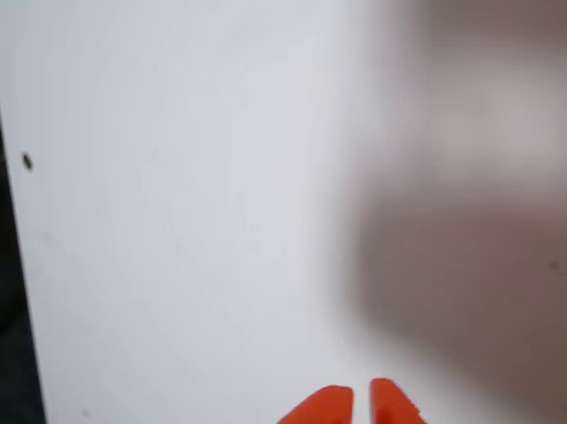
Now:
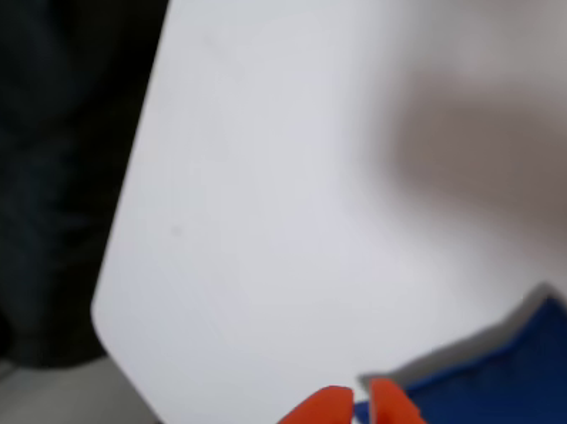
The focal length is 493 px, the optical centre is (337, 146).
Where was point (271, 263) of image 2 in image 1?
out of view
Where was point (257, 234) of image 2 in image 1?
[146, 418]
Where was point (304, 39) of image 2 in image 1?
[110, 231]
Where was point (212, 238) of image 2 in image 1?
out of view
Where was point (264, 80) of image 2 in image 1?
[97, 272]
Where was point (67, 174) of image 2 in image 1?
hidden
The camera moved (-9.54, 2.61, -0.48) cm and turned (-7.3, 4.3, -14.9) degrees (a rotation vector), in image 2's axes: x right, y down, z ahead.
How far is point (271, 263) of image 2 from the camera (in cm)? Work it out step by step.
Same point in image 1: out of view, so can't triangulate
Estimated depth: about 24.7 cm
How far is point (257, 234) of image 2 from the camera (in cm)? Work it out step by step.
Same point in image 1: (146, 418)
Lens distortion: small
With the camera's turn undone = (146, 418) rotated by (7.3, -4.3, 14.9) degrees = (59, 289)
Shift in x = 59 - 257 = -198 px
Pixels from centre = 59 - 337 = -278 px
Depth = (focal length * move right - pixels from centre * move ahead) / shift = (493 * (-9.54) - (-278) * (-0.48)) / (-198) = (-4703.22 - 133.44) / (-198) = -4836.66 / (-198) = 24.4 cm
